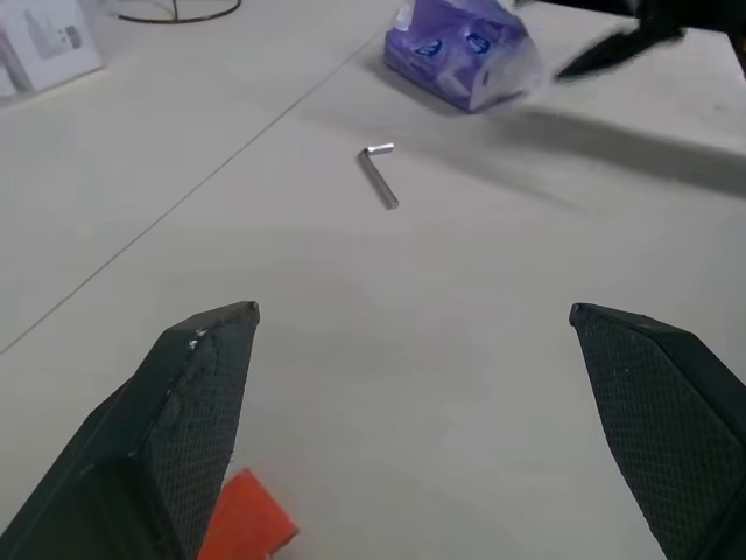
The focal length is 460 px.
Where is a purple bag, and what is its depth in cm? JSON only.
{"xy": [464, 49], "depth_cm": 36.9}
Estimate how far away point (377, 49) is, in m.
0.466
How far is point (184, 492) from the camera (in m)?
0.064
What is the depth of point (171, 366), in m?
0.066
